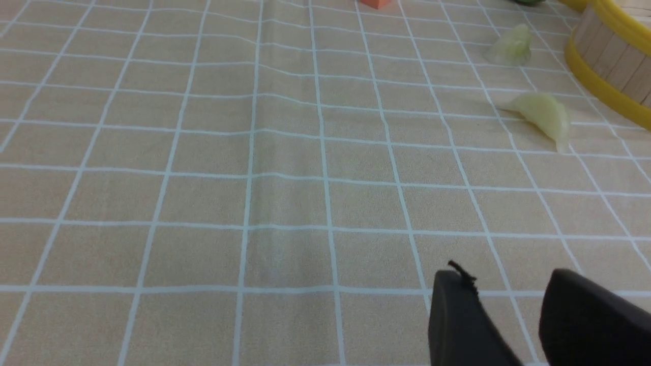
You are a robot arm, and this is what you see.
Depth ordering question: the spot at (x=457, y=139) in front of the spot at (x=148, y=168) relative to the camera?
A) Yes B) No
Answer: B
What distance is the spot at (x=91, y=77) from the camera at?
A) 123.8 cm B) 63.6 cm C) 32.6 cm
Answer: C
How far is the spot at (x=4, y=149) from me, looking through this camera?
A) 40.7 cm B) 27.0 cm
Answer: B
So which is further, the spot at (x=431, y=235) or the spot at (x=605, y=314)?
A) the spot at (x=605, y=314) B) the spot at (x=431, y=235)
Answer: B
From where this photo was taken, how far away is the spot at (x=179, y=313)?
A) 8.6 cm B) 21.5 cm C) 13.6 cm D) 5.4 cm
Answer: B
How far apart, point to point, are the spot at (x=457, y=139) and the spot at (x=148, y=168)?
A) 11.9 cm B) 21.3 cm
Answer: B
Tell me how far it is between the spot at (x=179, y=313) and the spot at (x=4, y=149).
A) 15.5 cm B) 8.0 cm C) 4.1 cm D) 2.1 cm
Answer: A
